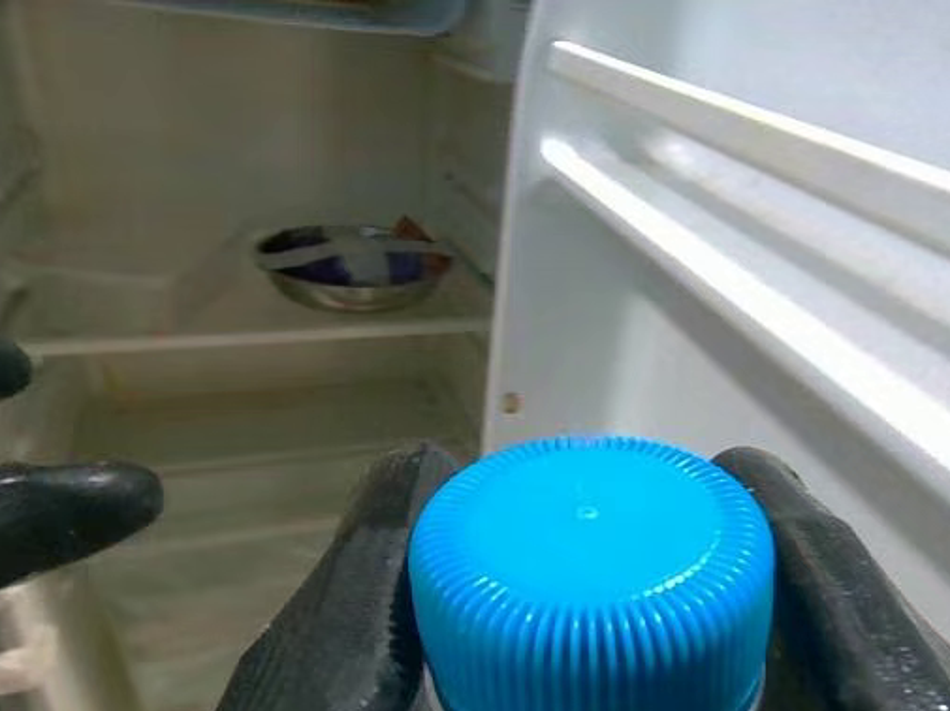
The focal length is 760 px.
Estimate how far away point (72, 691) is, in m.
0.562
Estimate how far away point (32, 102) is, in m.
0.572
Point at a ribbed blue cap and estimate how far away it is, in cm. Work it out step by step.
Location: (593, 572)
Opposite edges: (416, 611), (770, 611)
Size in the image = 770 - 416 = 354 px
Actual size ≈ 3.0 cm
Distance from the camera = focal length · actual size / size in the image = 760 · 3.0 / 354 = 6.4 cm
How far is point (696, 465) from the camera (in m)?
0.076
